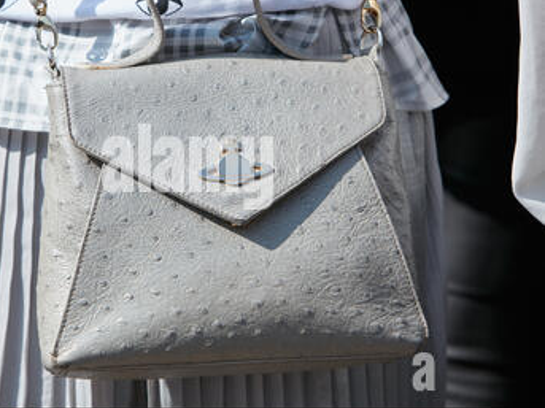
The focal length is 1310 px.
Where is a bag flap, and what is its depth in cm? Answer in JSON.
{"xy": [224, 126], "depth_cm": 95.5}
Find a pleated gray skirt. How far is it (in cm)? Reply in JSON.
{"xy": [0, 273], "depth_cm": 106.1}
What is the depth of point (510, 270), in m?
1.422
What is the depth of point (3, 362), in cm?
106.9
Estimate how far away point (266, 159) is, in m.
0.952
